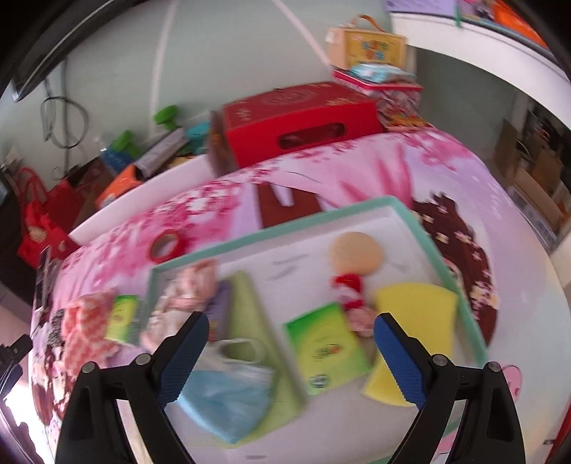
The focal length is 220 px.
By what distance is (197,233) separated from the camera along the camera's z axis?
27.6 centimetres

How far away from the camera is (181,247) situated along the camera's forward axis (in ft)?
0.862

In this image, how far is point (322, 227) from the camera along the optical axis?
230mm

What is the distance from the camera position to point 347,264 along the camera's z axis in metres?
0.202

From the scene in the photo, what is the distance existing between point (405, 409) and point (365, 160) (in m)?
0.319

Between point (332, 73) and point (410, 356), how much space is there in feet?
2.362

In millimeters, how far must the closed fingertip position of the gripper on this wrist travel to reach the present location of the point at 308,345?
43

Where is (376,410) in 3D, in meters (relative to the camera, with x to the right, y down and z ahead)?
(0.070, 0.127, 0.133)

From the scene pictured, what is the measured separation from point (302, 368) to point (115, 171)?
731 millimetres

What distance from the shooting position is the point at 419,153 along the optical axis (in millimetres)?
293

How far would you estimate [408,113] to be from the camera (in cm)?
44.9

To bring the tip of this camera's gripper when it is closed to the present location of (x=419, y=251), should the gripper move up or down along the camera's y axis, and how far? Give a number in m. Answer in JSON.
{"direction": "up", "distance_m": 0.038}

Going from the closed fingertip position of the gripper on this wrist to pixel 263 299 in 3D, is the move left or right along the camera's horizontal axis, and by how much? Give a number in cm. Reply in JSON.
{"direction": "left", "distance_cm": 2.6}

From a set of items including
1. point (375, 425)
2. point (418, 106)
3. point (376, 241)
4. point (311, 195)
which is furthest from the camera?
point (418, 106)

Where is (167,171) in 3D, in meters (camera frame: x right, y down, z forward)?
(-0.218, -0.144, 0.330)

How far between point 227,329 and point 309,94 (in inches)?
20.67

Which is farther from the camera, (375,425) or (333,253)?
(333,253)

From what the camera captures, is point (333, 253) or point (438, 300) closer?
point (438, 300)

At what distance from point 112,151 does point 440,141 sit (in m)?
0.818

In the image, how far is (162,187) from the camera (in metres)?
0.344

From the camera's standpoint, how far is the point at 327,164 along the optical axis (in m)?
0.307

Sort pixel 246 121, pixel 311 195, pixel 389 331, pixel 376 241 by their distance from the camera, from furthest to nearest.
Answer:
pixel 246 121, pixel 311 195, pixel 376 241, pixel 389 331

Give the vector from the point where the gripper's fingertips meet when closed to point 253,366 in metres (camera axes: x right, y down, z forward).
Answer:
(-0.028, 0.052, 0.023)

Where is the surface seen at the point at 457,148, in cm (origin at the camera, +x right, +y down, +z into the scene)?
(31.7, -19.5, 28.8)

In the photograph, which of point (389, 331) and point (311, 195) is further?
point (311, 195)

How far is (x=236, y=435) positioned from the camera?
0.398 feet

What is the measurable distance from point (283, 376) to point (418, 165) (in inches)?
13.00
